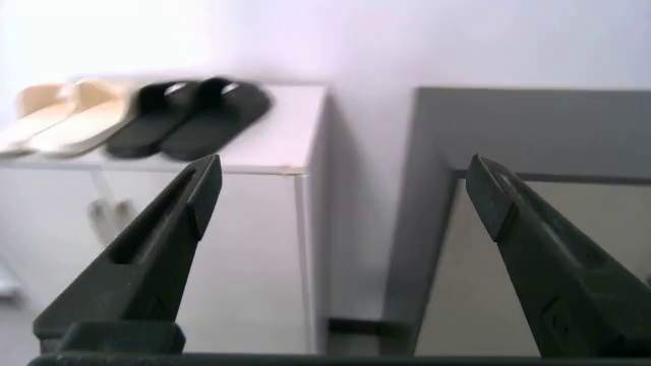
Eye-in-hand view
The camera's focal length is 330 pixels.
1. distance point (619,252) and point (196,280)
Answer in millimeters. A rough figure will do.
587
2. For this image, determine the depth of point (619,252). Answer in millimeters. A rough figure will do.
414
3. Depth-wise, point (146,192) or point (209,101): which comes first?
point (146,192)
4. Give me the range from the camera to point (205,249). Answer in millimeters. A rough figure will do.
482
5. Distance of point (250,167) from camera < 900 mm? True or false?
True.
